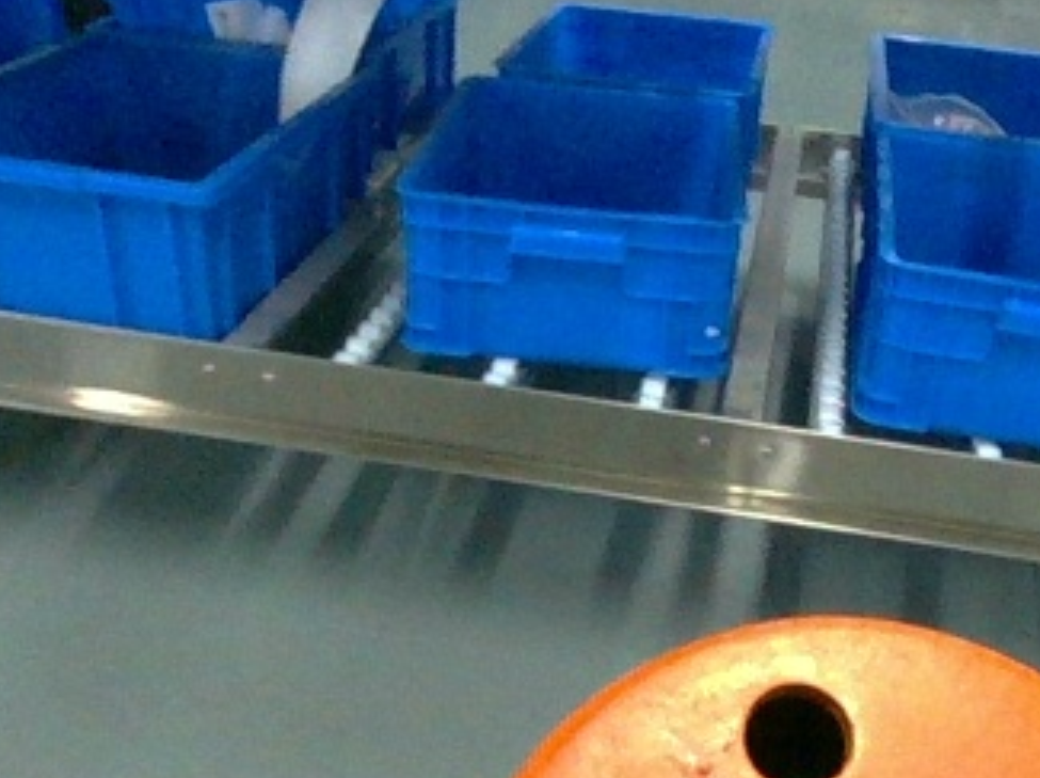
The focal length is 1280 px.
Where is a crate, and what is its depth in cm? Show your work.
Pixel: (504, 209)
Edge pixels: (405, 210), (740, 241)
Size in the image = sqrt((740 - 405)**2 + (241 - 210)**2) = 336 px
True size ~ 30.6 cm
Distance = focal length * true size / size in the image = 1280 * 30.6 / 336 = 116.6 cm
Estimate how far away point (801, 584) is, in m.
1.550
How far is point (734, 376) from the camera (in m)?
1.233
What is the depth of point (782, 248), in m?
1.532
